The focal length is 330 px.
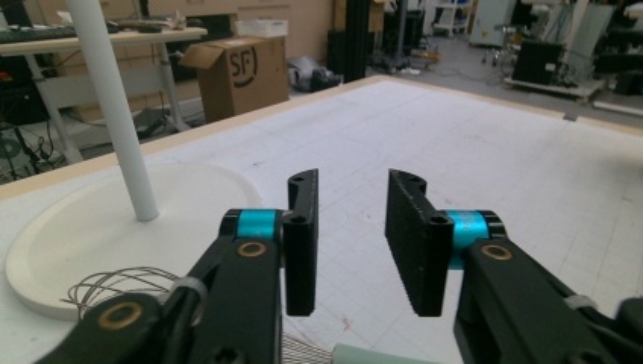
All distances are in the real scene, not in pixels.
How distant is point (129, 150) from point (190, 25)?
1.628 m

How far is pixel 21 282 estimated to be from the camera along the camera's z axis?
0.246 m

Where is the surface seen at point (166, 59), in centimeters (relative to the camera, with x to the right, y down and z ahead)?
(-86.5, -67.8, 181.8)

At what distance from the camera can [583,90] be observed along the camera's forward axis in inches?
106.87

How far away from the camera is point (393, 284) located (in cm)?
25.8

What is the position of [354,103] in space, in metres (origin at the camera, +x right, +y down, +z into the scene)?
(0.062, -0.149, 0.628)

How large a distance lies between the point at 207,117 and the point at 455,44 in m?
4.234

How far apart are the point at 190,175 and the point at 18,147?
146.7cm

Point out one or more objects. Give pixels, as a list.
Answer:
- wires [114,285]

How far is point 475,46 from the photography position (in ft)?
15.808

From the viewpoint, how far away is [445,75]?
3.371 meters

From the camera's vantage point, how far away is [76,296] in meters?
0.226

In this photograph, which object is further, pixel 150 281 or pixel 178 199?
pixel 178 199

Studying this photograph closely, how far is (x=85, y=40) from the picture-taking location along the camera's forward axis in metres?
0.221

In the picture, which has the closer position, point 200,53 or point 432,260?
point 432,260

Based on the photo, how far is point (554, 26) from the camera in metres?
2.881

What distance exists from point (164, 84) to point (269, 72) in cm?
61.4

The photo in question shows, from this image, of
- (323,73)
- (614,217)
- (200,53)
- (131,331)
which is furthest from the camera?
(323,73)
